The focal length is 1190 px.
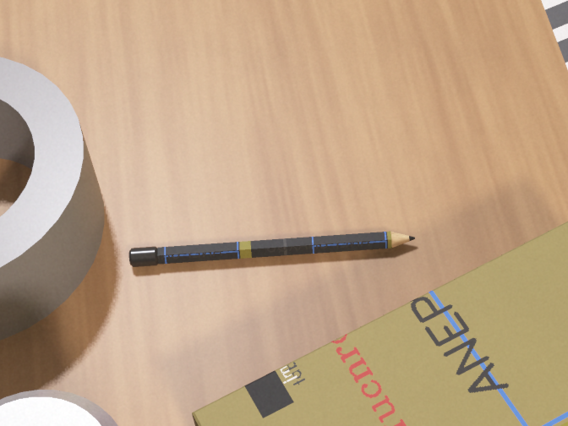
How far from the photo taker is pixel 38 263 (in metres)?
0.46

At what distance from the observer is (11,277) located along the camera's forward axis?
0.46m

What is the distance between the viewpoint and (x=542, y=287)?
413 millimetres

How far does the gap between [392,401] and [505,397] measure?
0.122 ft

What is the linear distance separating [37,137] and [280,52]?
0.440ft

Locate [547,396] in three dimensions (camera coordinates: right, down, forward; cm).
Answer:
(8.6, 6.0, 39.1)

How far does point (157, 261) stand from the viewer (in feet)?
1.62

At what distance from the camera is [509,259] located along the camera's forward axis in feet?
1.38

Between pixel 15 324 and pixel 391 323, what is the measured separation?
161 mm

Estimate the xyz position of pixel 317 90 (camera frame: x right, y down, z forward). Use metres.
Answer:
(0.015, -0.056, 0.546)

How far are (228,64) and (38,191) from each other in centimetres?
13.1

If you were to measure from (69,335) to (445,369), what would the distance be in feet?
0.54

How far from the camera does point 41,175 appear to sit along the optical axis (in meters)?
0.47

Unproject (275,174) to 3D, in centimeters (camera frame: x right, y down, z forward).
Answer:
(-0.4, -1.7, 52.2)

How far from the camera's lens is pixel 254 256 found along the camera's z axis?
0.49m

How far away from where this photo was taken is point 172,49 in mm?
564

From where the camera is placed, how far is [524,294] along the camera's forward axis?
16.21 inches
